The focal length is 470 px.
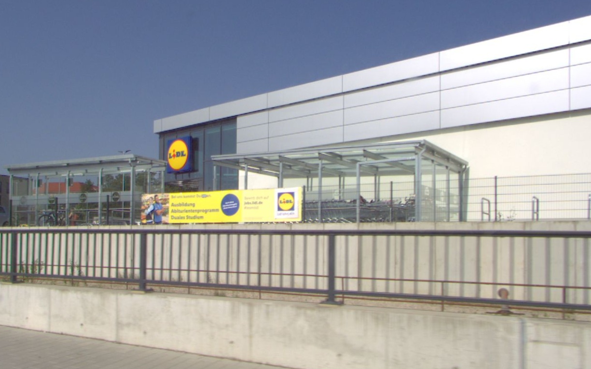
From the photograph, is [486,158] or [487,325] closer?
[487,325]

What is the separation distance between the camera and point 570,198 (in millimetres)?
17495

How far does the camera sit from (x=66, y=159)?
1795 cm

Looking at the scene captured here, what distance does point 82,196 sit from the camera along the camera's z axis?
56.6 feet

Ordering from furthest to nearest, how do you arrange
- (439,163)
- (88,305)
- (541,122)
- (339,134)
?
(339,134), (541,122), (439,163), (88,305)

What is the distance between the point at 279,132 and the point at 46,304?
61.5ft

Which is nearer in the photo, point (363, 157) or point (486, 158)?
point (363, 157)

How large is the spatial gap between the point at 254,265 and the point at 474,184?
953 centimetres

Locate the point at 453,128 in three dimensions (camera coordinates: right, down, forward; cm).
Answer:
(609, -205, 1985)

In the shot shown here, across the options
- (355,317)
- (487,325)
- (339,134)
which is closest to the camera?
(487,325)

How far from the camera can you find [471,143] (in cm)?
1944

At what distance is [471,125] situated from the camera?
763 inches

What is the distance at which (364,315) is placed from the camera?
10047 millimetres

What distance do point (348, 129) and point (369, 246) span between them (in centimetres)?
951

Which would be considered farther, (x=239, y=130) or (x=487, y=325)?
(x=239, y=130)

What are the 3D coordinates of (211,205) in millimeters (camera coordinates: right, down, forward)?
(-2809, 660, 15501)

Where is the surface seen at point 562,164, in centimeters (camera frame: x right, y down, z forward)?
(906, -61, 1777)

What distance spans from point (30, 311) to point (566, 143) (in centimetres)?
1764

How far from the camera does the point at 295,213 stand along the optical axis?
14474 millimetres

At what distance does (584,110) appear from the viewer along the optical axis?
688 inches

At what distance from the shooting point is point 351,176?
72.4 feet

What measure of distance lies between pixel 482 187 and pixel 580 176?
299 centimetres

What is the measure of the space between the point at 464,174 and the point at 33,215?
1706 centimetres
